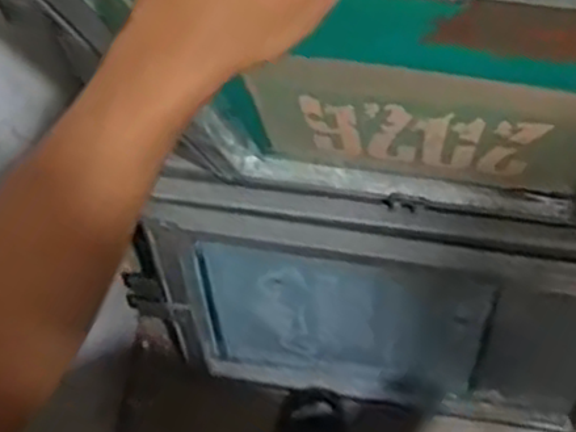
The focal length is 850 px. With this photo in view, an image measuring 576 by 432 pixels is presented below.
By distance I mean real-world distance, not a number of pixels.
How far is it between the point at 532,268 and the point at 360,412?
1.546ft

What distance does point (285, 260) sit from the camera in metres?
1.173

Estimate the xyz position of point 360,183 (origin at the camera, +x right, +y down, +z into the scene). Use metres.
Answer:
(0.088, -0.040, 1.033)

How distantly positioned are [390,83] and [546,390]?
36.26 inches

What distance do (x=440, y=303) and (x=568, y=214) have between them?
26.6cm

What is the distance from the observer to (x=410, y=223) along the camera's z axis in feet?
3.489

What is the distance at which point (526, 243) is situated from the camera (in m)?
1.044

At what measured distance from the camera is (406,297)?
1.196m

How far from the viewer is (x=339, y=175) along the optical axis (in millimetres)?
1036

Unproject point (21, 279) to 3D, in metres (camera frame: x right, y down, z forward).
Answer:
(-0.119, 0.028, 0.402)

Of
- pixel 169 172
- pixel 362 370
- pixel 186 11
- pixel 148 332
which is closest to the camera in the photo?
pixel 186 11

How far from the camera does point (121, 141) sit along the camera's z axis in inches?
15.40

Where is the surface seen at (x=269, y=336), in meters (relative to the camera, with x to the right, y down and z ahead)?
(-0.026, 0.185, 1.335)

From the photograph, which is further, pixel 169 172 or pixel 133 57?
pixel 169 172

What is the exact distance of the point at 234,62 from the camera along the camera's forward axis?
1.267ft

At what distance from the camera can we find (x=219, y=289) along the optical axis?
48.79 inches

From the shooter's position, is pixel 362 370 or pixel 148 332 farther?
pixel 148 332

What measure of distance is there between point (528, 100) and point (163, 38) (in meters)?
0.367

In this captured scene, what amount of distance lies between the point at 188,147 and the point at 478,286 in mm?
426

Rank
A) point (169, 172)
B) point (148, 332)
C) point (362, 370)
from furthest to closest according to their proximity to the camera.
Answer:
point (148, 332), point (362, 370), point (169, 172)

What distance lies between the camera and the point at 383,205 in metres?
1.051

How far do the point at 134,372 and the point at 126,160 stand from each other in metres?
1.180

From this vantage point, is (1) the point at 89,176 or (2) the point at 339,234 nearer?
(1) the point at 89,176
